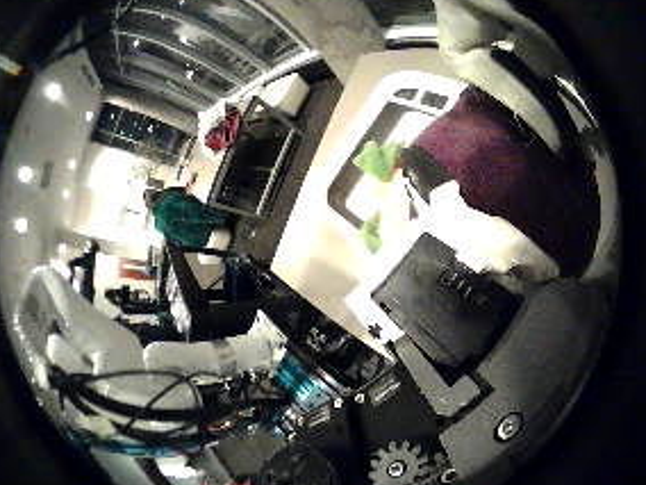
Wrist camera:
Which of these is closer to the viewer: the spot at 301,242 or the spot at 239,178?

spot at 301,242

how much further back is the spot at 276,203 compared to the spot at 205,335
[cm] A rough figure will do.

115

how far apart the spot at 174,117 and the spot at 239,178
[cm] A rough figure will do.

476

